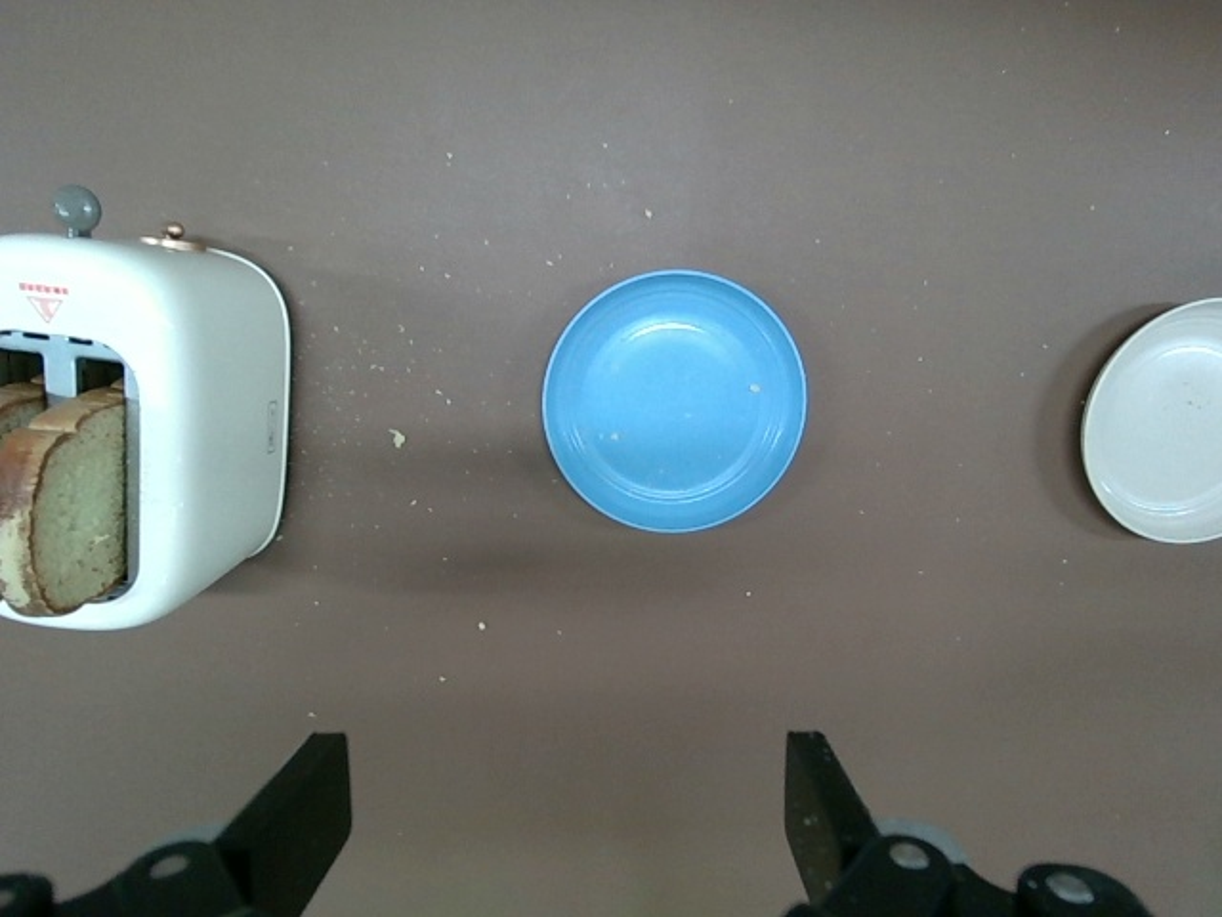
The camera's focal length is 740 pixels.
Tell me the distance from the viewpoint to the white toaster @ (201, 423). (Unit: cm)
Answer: Around 42.6cm.
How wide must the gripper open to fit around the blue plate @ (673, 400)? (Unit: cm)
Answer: Somewhere near 20.2cm.
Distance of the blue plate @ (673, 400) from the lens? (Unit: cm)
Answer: About 57.2cm from the camera.
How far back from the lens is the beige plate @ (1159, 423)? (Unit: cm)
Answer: Looks like 59.6cm.
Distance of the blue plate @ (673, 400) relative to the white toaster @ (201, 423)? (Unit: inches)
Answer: I get 12.6in.
